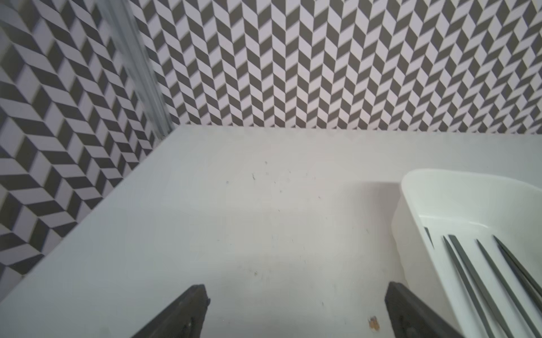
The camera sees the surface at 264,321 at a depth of 17.0 centimeters.
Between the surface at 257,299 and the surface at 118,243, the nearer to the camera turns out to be the surface at 257,299.
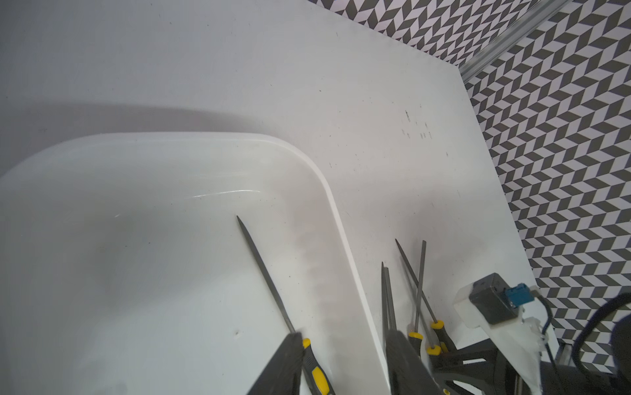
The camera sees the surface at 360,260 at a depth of 27.2 centimeters.
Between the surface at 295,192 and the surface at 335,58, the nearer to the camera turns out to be the surface at 295,192.
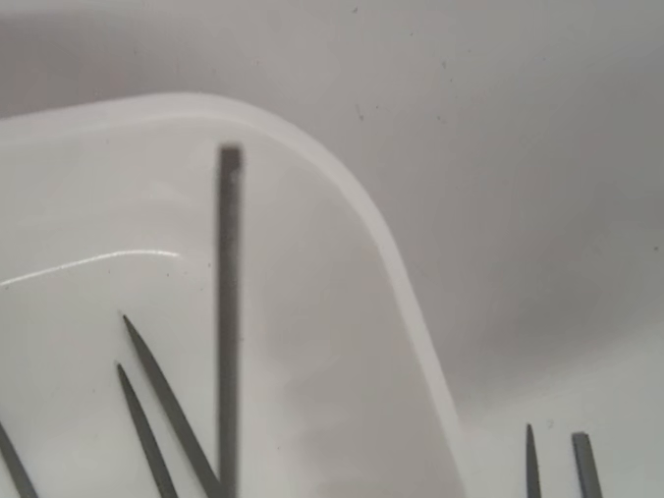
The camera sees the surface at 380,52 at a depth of 28.3 centimeters.
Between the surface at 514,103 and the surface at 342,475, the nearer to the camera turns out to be the surface at 342,475.
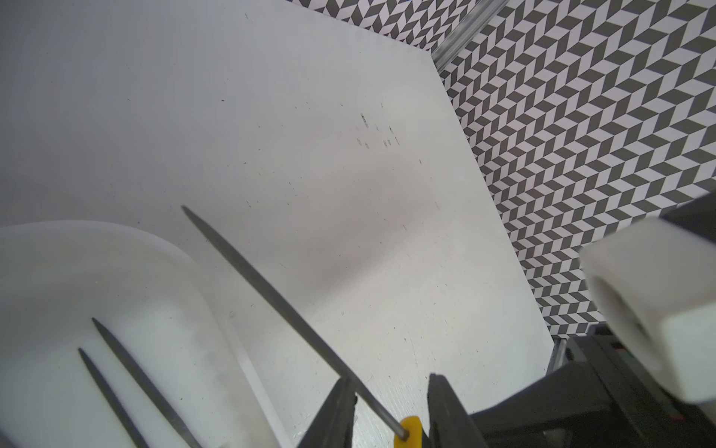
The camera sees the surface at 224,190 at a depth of 23.3 centimeters.
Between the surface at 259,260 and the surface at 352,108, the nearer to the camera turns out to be the surface at 259,260.
